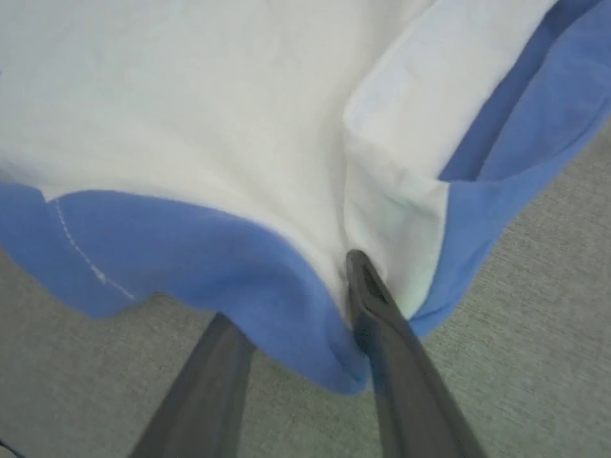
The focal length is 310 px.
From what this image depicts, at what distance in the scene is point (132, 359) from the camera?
0.107 meters

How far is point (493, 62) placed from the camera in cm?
12.8

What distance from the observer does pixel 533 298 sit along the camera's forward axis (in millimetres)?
110

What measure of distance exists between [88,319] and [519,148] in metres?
0.167

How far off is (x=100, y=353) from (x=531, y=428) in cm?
14.7

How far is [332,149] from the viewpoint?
13.0cm

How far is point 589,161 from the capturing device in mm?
125

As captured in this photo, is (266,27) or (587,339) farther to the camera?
(266,27)

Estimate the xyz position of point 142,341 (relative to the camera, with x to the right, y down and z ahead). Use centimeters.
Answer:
(-5.7, 4.0, 10.8)

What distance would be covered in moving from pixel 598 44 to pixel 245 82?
5.56 inches

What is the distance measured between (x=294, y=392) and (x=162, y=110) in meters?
0.121

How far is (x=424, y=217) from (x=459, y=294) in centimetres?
3.0

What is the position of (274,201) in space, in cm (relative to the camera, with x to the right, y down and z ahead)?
(-1.2, -1.1, 12.5)

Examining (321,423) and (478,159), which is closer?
(321,423)

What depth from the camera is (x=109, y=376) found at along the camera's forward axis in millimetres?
106

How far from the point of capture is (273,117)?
132 mm

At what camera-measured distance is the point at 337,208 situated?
124 millimetres

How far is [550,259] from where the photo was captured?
11.4cm

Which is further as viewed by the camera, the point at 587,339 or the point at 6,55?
the point at 6,55

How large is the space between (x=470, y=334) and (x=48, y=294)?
151mm

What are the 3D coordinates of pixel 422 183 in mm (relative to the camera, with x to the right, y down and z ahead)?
(37, -14, 99)
